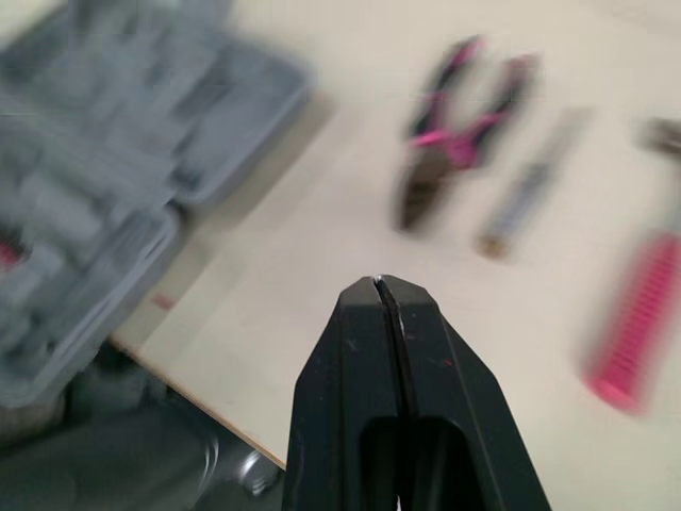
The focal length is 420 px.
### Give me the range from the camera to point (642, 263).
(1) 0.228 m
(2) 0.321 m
1

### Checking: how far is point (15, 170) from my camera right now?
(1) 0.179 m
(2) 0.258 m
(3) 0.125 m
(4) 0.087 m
2

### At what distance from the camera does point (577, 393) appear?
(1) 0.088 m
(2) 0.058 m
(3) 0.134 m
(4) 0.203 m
4

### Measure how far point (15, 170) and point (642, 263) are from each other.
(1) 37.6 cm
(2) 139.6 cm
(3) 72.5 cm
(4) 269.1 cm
1

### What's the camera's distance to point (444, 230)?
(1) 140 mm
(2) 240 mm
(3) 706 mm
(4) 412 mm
2

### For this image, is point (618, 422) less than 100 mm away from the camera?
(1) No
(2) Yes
1

